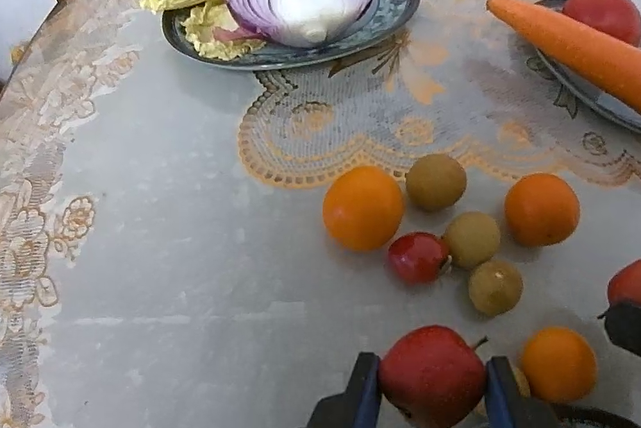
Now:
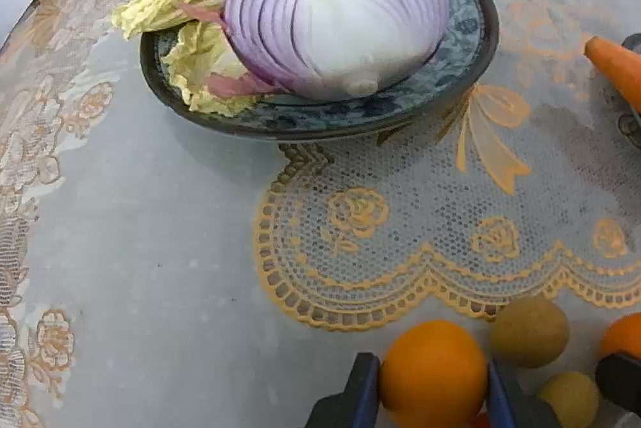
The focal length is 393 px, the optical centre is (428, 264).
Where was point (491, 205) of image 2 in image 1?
[412, 111]
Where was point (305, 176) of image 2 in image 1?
[276, 97]
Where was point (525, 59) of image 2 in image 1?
[448, 23]
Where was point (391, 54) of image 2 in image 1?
[334, 11]
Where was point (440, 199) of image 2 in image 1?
[372, 107]
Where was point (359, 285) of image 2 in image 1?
[310, 159]
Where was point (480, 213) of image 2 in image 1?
[403, 116]
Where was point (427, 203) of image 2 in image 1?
[363, 110]
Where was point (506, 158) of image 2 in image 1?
[425, 83]
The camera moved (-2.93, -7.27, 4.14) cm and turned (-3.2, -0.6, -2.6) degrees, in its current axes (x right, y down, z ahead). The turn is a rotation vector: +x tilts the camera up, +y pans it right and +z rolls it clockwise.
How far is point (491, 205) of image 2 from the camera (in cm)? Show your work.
In image 1: (412, 111)
Lens distortion: too large to triangulate
Depth by eye ≈ 16.1 cm
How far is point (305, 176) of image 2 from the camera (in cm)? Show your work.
In image 1: (276, 97)
Lens distortion: too large to triangulate
Depth by eye ≈ 14.7 cm
